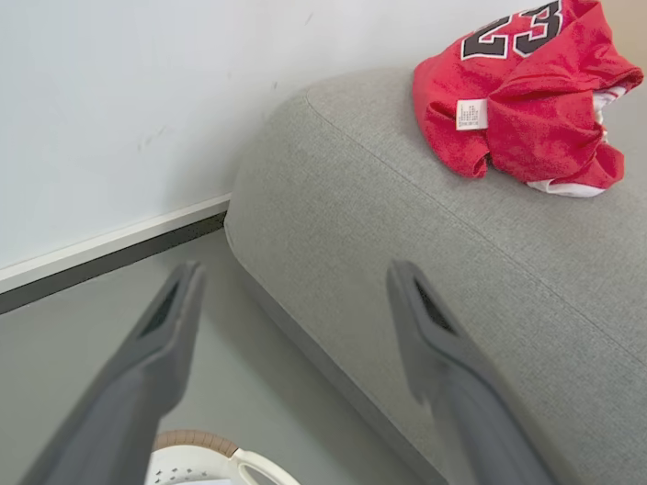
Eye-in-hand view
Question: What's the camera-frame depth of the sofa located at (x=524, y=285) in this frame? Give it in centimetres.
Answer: 36.4 centimetres

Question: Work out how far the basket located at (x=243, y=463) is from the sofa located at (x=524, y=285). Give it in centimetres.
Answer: 27.0 centimetres

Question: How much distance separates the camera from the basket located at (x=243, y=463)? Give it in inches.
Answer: 14.1 inches

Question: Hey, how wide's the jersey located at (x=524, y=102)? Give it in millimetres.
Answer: 188 millimetres

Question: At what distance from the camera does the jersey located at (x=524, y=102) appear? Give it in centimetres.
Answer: 39.1 centimetres

